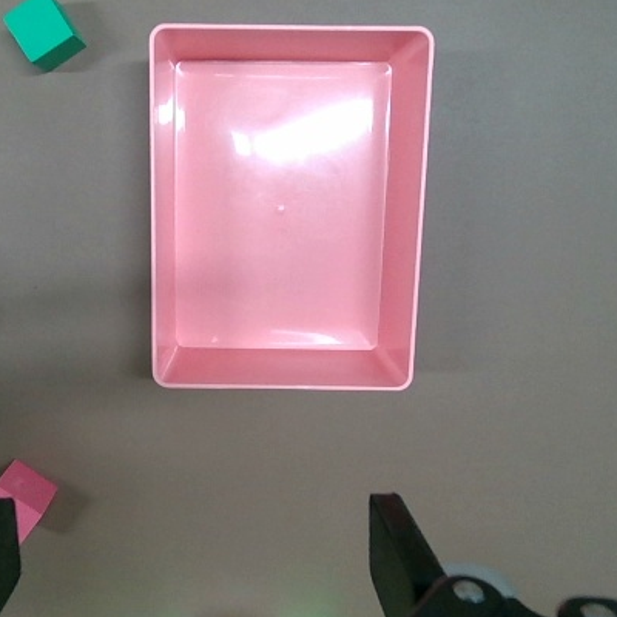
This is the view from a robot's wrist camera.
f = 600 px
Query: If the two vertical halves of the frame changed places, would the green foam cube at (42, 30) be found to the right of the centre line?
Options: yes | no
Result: yes
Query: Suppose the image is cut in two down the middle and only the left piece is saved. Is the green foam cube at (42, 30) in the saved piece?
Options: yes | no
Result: yes
